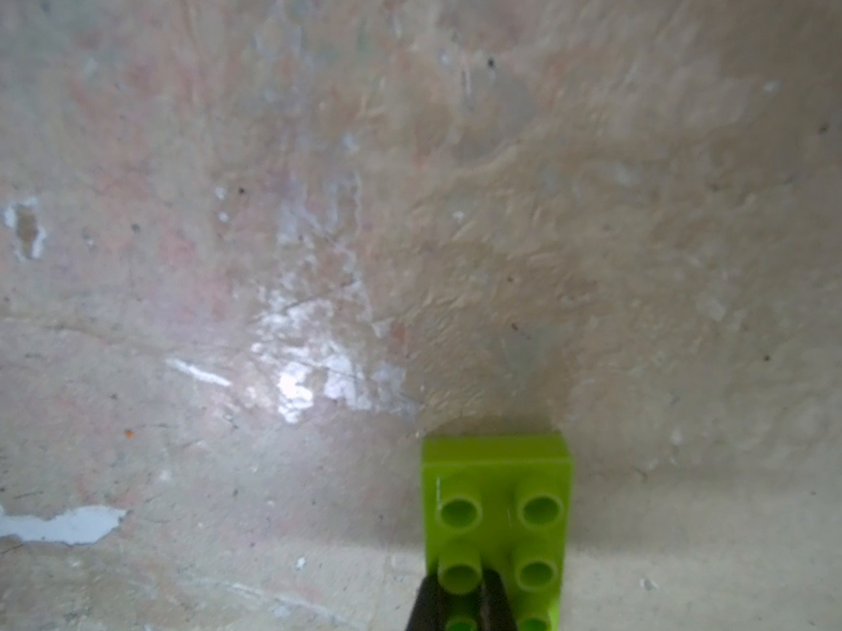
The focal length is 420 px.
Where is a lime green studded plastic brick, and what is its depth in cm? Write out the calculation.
Position in the image: (496, 484)
Endpoints: (427, 564), (563, 561)
Size in pixels = sqrt((563 - 427)^2 + (564 - 561)^2) = 136 px
Real size: about 3.0 cm
Depth = focal length * real size / size in pixels = 420 * 3.0 / 136 = 9.3 cm
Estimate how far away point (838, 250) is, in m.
0.08
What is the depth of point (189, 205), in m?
0.07
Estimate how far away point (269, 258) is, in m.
0.08
